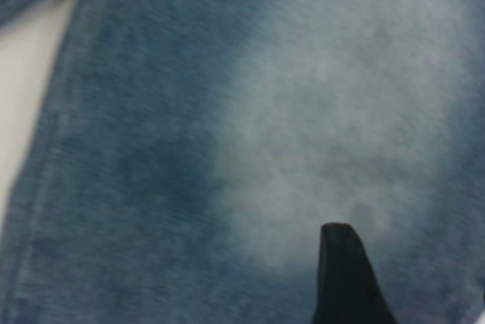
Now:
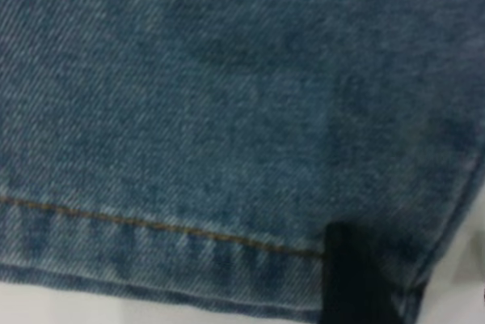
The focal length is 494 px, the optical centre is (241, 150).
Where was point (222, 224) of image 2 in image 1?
out of view
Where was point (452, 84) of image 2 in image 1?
out of view
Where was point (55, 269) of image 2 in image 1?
out of view
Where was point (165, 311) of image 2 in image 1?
out of view
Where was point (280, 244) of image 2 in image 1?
out of view
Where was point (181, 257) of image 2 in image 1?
out of view
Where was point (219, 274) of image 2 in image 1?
out of view
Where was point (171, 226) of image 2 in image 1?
out of view
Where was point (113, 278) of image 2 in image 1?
out of view
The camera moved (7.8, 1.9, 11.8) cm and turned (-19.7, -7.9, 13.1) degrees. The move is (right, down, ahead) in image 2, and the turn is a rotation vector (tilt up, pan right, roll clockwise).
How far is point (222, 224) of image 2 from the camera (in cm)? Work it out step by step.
Same point in image 1: out of view, so can't triangulate
Depth: about 12.5 cm
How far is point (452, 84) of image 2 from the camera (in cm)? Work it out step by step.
Same point in image 1: out of view, so can't triangulate
Depth: about 11.3 cm
